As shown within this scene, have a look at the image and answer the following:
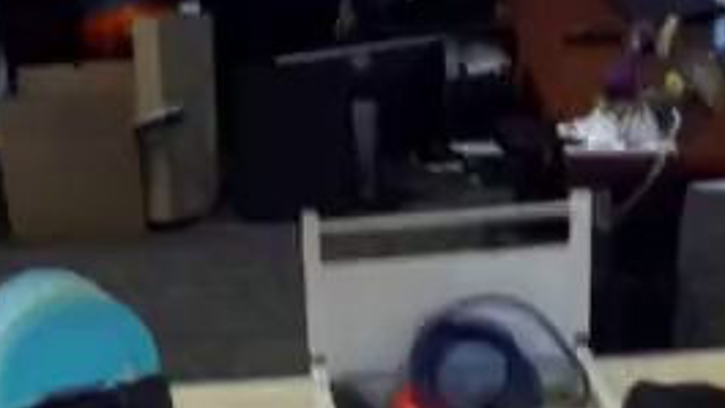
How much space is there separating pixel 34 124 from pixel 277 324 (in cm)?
110.4

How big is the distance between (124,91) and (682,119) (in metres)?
2.007

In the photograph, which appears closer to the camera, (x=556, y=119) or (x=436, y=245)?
(x=436, y=245)

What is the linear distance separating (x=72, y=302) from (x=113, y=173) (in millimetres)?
2718

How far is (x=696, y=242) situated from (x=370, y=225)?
2.727 meters

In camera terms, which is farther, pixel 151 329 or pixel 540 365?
pixel 151 329

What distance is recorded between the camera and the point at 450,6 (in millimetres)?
3840

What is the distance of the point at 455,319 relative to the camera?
2.183ft

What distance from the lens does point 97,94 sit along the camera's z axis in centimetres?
318.0

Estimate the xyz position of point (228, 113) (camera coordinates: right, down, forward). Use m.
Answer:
(-0.465, -0.312, 3.478)

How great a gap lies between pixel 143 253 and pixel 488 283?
8.623ft

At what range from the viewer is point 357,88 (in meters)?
3.397

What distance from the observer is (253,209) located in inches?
134.22

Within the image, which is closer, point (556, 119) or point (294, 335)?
point (556, 119)

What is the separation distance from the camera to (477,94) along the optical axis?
3.524 m

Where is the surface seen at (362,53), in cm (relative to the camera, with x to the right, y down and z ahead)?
(-1.1, -48.2, 337.2)

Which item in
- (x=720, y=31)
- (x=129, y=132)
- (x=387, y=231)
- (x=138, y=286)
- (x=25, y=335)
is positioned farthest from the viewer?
(x=129, y=132)

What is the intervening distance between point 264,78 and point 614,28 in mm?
1311

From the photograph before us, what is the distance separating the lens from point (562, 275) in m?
0.681

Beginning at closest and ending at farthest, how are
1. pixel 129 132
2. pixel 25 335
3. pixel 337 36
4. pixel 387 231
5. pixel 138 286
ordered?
1. pixel 25 335
2. pixel 387 231
3. pixel 138 286
4. pixel 129 132
5. pixel 337 36

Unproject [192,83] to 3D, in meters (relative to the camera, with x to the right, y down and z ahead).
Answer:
(-0.559, -0.397, 3.303)

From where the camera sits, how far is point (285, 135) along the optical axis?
3.375m

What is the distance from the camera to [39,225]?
3.278 metres
